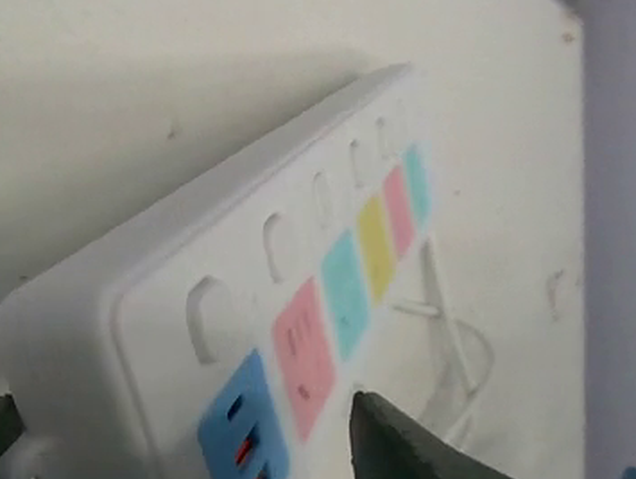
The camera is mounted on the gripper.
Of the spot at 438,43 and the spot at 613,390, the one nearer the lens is the spot at 438,43.
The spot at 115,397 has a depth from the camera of 10.7 cm.
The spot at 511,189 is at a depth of 56.0 cm.
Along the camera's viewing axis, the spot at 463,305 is 48.1 cm out.
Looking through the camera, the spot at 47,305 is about 10.7 cm away.
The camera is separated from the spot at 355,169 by 22.7 cm.
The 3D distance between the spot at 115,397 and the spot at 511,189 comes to 49.0 cm.
